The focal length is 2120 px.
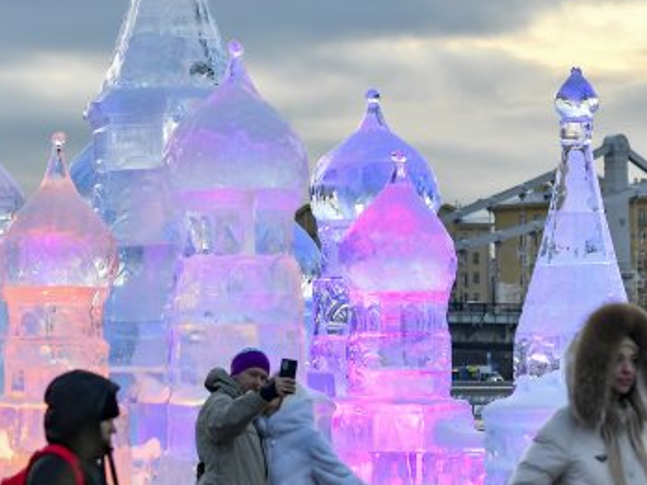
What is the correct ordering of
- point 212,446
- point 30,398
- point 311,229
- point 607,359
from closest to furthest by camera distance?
1. point 607,359
2. point 212,446
3. point 30,398
4. point 311,229

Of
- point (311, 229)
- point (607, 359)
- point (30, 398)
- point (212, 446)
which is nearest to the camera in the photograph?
point (607, 359)

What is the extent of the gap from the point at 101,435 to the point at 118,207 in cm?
1132

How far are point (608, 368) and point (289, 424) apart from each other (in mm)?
2776

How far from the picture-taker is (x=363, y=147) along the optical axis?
55.6 ft

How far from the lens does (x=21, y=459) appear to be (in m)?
14.6

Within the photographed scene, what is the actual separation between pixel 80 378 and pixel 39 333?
8868mm

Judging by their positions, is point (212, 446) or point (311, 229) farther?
point (311, 229)

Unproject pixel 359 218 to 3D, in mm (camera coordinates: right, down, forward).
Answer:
(270, -179, 15768)

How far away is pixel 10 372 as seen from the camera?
1518 cm

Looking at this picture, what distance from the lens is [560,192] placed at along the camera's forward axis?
15869mm

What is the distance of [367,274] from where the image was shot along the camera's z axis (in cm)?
1551

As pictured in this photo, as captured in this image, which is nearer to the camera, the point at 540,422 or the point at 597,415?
the point at 597,415

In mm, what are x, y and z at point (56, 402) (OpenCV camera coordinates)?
(-801, 480, 6345)

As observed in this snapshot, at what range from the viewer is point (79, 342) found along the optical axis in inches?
597

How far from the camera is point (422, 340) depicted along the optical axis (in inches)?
611

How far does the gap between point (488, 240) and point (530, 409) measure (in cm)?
5491

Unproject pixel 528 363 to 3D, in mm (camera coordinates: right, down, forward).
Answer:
(1521, 895, 15675)

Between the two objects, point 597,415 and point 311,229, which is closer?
point 597,415

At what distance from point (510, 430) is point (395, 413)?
0.86m

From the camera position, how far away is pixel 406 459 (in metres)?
15.2

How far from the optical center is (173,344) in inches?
584

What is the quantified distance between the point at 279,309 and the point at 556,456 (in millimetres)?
7987
